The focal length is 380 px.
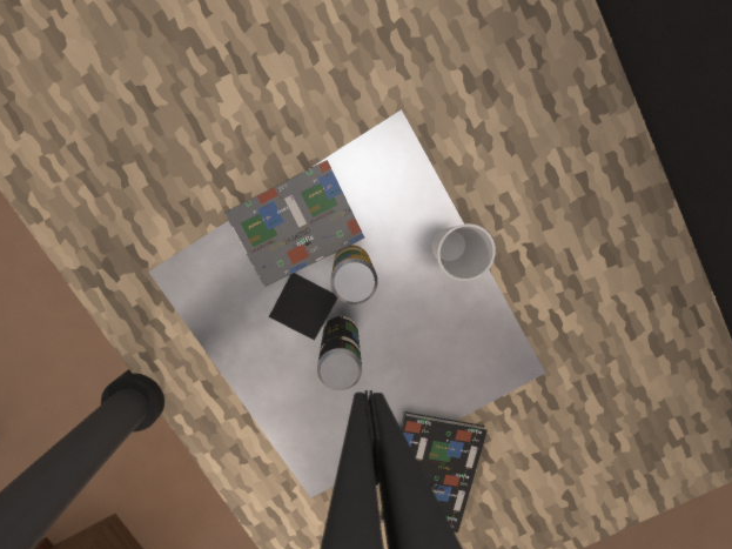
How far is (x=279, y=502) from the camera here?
2.028ft

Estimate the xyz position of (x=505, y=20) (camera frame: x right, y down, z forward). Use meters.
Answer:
(0.178, -0.329, 0.501)

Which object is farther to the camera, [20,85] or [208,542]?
[208,542]

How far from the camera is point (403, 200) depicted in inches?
21.10

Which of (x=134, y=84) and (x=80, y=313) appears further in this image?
(x=80, y=313)

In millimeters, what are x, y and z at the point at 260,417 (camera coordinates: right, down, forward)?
(-172, 229, 587)

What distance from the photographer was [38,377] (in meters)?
1.443

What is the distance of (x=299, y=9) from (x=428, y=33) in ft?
0.561

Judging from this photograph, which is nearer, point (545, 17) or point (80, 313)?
point (545, 17)

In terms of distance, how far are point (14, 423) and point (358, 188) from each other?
6.226 feet

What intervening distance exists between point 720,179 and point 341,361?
1.668 ft

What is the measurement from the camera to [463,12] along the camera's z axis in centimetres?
49.6

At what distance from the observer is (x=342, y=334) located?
48.1 centimetres

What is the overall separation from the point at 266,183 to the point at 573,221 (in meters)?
0.441

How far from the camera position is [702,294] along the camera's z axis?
591 mm

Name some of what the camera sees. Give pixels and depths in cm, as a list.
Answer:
- cup [464,252]: 54.9 cm
- can [353,275]: 41.6 cm
- book [445,457]: 60.5 cm
- tile [303,306]: 55.2 cm
- box [295,223]: 50.1 cm

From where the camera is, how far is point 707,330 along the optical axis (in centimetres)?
60.3

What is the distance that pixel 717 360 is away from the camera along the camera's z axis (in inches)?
24.14
